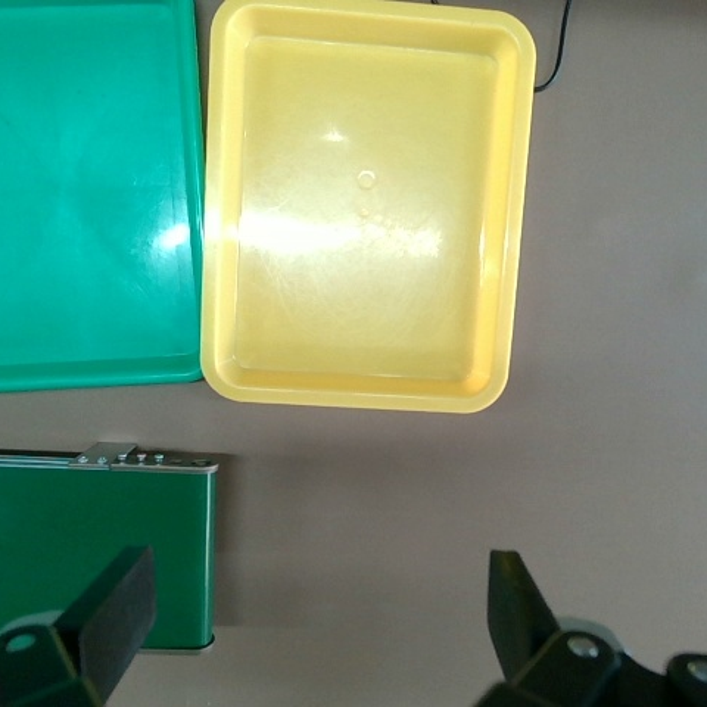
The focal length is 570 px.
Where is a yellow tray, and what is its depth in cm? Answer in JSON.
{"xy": [368, 124], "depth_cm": 49.2}
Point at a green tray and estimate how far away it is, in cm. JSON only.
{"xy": [47, 153], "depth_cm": 48.2}
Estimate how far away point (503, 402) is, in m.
0.528
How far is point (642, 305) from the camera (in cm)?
52.4
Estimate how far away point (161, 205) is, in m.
0.492
